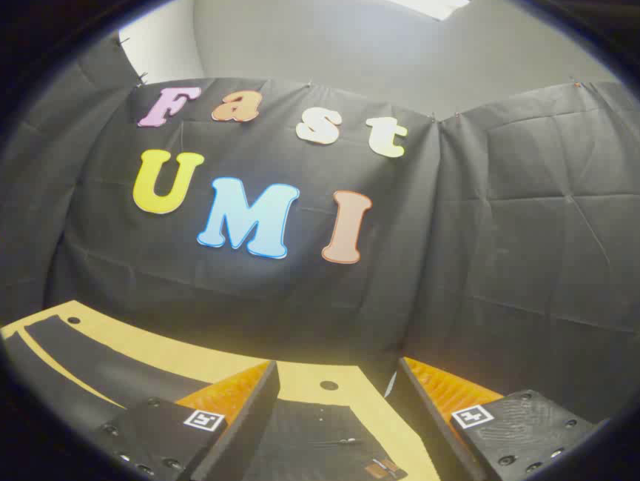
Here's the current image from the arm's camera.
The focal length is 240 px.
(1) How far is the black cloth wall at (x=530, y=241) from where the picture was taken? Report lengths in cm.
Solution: 44.6 cm
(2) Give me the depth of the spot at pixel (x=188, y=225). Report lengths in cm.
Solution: 79.2 cm
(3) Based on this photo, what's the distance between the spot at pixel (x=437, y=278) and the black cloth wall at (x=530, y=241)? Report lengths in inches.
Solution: 15.4 in
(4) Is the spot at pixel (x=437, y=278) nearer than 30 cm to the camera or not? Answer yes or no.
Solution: No
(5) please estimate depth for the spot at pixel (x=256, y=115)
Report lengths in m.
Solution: 0.918 m
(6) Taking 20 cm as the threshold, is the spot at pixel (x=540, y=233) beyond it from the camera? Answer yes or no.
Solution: Yes
